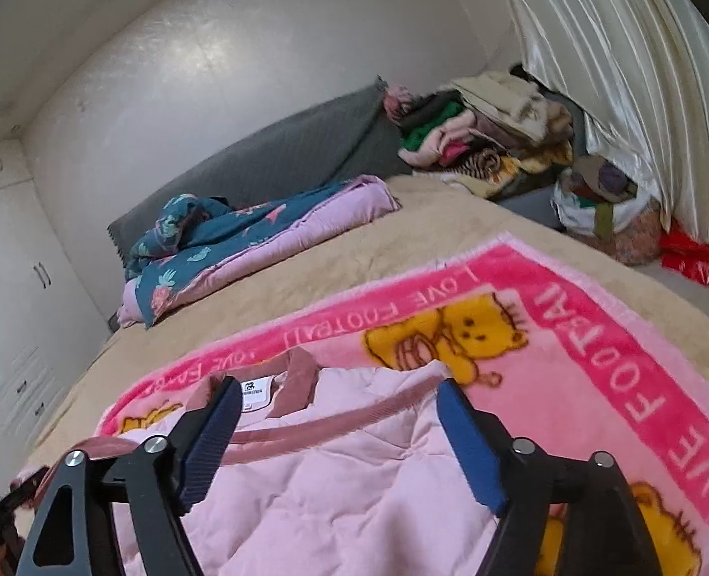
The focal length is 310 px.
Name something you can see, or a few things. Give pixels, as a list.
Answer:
- curtain (645, 73)
- jacket (342, 502)

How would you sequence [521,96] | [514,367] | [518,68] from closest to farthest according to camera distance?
[514,367]
[521,96]
[518,68]

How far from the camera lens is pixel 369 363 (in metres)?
0.447

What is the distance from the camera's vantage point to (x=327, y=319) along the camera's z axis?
0.592 metres

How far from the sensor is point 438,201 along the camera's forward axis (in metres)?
1.023

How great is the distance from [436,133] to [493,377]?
4.365ft

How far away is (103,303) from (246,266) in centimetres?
216.9

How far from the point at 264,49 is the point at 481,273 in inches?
83.69

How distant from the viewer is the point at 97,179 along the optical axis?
1745 mm

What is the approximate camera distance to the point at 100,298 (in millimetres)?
2139

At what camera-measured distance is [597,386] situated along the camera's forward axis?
9.72 inches

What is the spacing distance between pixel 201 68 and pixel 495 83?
6.238 ft

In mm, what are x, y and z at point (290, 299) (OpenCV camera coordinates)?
(-169, 29, 809)

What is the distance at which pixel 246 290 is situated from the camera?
3.372 ft

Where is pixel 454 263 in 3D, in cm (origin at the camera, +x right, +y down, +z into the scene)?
(20.1, -5.1, 59.8)

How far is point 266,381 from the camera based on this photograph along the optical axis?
1.488 ft

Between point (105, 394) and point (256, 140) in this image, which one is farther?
point (256, 140)

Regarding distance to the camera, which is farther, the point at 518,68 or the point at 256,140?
the point at 256,140
